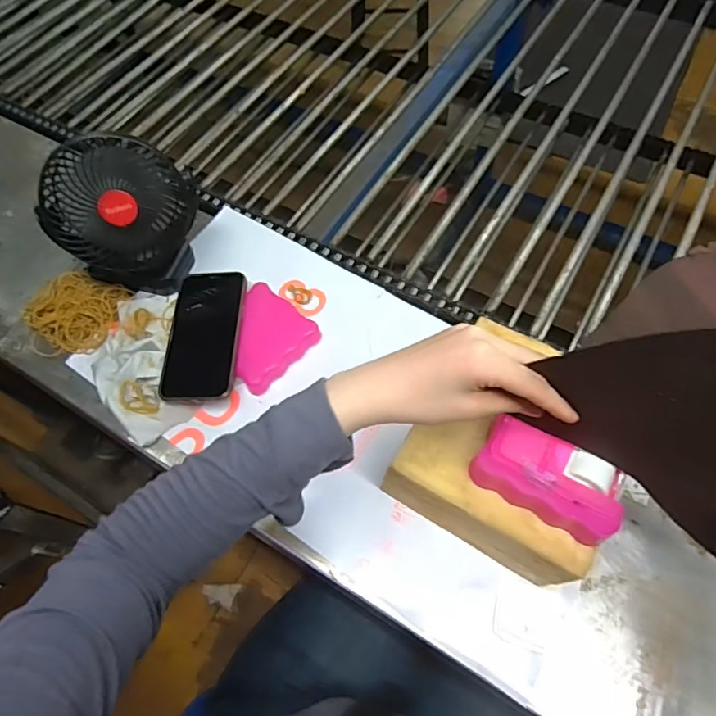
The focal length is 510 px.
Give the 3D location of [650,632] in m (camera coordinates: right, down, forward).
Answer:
(0.254, 0.238, 0.442)

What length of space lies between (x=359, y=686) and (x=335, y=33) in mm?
1070

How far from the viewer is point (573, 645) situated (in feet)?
1.468

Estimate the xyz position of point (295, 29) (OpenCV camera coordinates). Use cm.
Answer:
(-12.2, -63.9, 99.2)

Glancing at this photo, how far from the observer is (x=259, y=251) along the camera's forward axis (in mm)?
669

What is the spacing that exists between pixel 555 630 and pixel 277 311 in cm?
42.5

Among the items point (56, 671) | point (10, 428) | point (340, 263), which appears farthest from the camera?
point (10, 428)

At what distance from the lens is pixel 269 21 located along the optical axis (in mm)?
1016

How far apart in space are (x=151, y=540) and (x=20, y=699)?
11.5 centimetres

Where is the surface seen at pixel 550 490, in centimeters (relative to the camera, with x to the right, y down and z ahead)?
(14.2, 9.7, 37.5)

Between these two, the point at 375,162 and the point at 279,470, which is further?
the point at 375,162

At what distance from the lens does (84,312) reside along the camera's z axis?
0.611m

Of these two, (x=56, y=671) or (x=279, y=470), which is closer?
(x=56, y=671)

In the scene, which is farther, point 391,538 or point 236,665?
point 236,665

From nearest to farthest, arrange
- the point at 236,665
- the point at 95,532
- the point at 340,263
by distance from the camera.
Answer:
the point at 95,532
the point at 236,665
the point at 340,263

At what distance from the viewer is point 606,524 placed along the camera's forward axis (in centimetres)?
36.1

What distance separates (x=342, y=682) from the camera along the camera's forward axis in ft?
1.827

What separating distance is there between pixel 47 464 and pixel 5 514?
2.103 ft

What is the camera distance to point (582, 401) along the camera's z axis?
33.1 centimetres

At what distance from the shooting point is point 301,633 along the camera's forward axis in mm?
572

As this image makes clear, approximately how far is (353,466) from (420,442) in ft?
0.397

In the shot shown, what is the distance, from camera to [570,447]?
390 millimetres

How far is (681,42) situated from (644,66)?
3.65 inches
